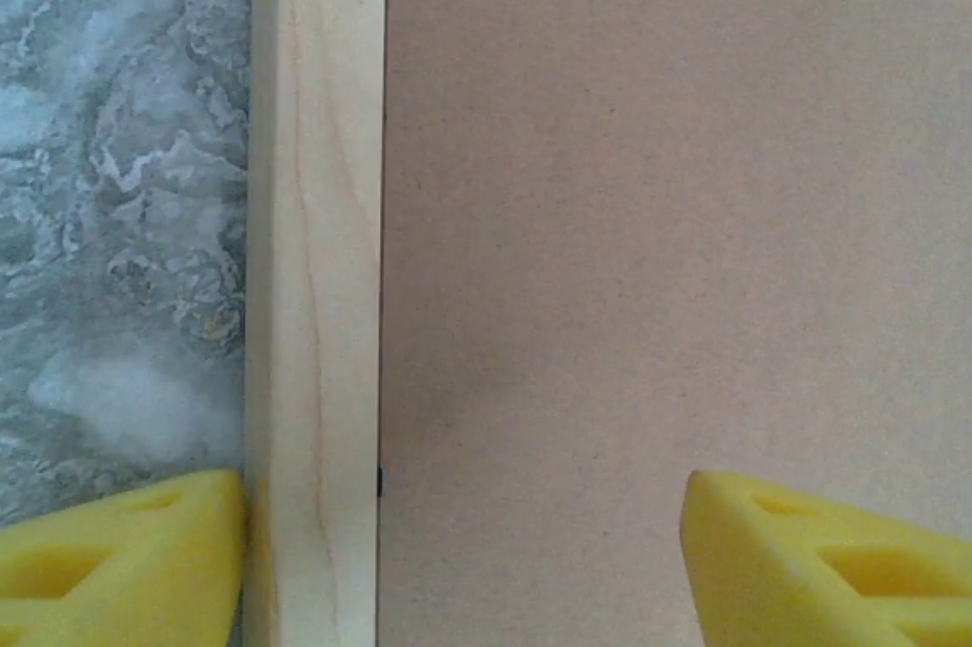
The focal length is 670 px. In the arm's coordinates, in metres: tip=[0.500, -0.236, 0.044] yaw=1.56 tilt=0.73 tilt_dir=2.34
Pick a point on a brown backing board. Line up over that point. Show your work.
Brown backing board: pixel (687, 141)
Spot straight below the gripper: (406, 478)
Error right in the image ≈ 0.064 m
Error up in the image ≈ 0.062 m
Image right, in the arm's axes = (cos(yaw), sin(yaw)) = (cos(1.56), sin(1.56)) = (0.011, 1.000)
Image up, in the arm's axes = (-sin(yaw), cos(yaw)) = (-1.000, 0.011)
Move = error right * image right + error up * image up = 0.064 * (0.011, 1.000) + 0.062 * (-1.000, 0.011) = (-0.061, 0.065) m
Target = tip + move = (0.500, -0.236) + (-0.061, 0.065) = (0.439, -0.171) m
Distance to move = sqrt((-0.061)^2 + 0.065^2) = 0.089 m
Lined up before the move (within 0.02 m)? 0.089 >= 0.02, so no
